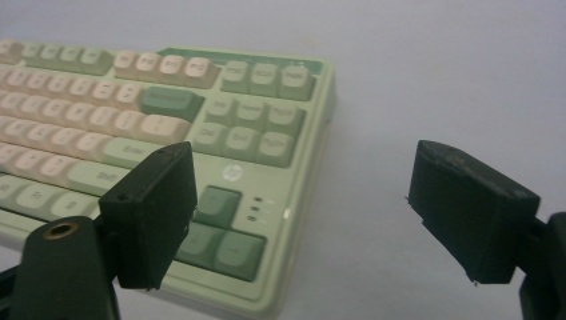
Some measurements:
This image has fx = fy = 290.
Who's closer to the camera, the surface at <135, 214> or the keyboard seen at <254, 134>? the surface at <135, 214>
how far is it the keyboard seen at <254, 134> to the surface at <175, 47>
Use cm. 11.0 cm
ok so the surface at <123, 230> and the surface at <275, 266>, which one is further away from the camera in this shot the surface at <275, 266>
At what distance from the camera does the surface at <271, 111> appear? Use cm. 15.8 cm
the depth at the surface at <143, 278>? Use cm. 6.8 cm
